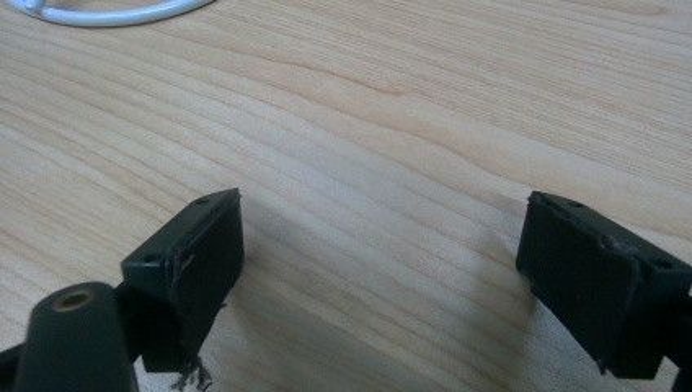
How far do you reckon the point at [580, 355] is from the point at [506, 82], in inches?
4.1
I'd like the distance from the camera to the point at [580, 355]. I need it in inches.
4.0
From this vantage point, how far off is the point at [212, 141], in inches?
5.3
From the camera, how far is the point at [206, 124], in inches?
5.4
What's the depth of the point at [341, 77] in this frame, in inches?
5.8
Can you tell if the point at [90, 93] is more than 2 in away from the camera? True or false?
True.
What's the range from the camera to the point at [31, 87], in inches?
5.8
